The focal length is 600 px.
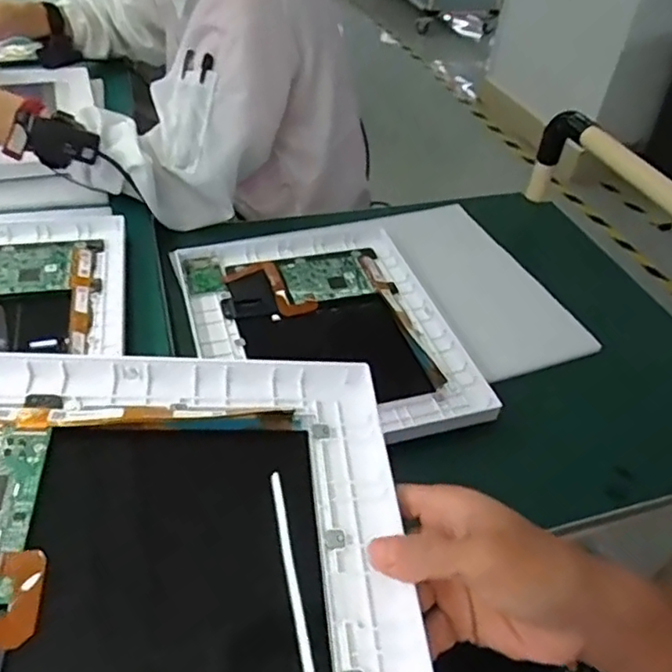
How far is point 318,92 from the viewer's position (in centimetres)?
80.3

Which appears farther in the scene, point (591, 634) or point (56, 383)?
point (56, 383)

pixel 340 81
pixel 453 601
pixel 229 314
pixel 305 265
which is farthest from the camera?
pixel 340 81

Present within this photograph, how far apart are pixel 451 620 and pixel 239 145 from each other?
21.60 inches

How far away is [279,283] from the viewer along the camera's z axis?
25.49 inches

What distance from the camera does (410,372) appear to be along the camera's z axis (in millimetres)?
604

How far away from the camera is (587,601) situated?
282 millimetres

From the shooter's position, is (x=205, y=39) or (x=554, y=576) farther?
(x=205, y=39)

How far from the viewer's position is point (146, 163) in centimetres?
65.6

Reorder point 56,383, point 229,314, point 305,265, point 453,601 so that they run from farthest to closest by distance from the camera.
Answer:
point 305,265 > point 229,314 > point 56,383 > point 453,601

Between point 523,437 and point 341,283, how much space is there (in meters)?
0.270

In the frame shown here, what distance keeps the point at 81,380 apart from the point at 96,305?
0.220 m

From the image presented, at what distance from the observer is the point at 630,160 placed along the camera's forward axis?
724 millimetres

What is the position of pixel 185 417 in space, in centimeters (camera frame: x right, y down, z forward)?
(-8.8, 4.8, 35.4)

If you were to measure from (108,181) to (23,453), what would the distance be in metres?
0.453

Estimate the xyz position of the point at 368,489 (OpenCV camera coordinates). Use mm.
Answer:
(19, 89, 350)

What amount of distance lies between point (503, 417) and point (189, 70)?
0.550 m

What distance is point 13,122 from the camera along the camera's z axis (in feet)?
2.120

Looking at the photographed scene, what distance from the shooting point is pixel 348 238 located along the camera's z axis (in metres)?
0.741

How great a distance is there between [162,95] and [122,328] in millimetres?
333

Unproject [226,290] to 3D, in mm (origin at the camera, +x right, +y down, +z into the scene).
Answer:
(-118, -50, 652)

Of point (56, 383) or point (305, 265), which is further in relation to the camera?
point (305, 265)

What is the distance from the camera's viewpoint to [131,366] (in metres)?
0.376
